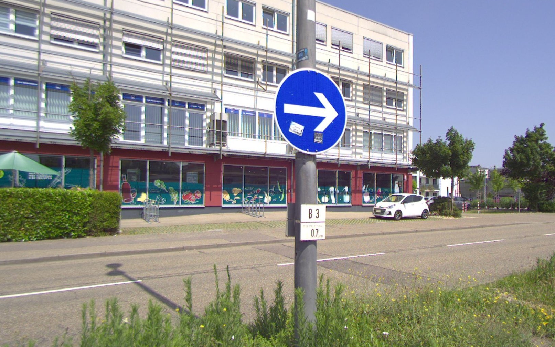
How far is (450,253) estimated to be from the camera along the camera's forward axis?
8.23m

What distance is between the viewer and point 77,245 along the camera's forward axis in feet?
31.4

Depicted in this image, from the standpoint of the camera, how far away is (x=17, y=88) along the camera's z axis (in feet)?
53.1

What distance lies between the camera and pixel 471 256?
7693mm

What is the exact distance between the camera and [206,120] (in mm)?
19857

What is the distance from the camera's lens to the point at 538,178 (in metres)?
27.6

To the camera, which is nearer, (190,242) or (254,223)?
(190,242)

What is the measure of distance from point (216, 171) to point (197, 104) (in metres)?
3.80

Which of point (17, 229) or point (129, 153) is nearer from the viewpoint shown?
point (17, 229)

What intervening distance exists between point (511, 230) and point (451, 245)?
19.5ft

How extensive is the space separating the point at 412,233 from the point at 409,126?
1547 cm

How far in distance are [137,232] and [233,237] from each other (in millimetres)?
3611

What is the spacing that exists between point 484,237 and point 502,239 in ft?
2.39

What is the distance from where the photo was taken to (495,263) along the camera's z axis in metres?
6.82

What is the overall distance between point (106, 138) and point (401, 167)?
71.5ft

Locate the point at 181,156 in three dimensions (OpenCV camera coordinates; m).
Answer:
(-5.27, -0.91, 19.09)

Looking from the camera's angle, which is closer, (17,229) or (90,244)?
(90,244)

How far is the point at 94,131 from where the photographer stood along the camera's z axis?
1221 centimetres

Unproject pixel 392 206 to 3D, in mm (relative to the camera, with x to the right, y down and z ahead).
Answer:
(6599, 1797, 19065)

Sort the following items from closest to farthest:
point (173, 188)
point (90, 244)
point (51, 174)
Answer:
point (90, 244)
point (51, 174)
point (173, 188)

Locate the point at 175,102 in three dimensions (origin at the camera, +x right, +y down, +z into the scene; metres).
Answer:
(-5.58, -3.75, 19.16)

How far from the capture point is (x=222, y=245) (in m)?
10.3

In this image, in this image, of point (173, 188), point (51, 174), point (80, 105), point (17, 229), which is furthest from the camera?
point (173, 188)
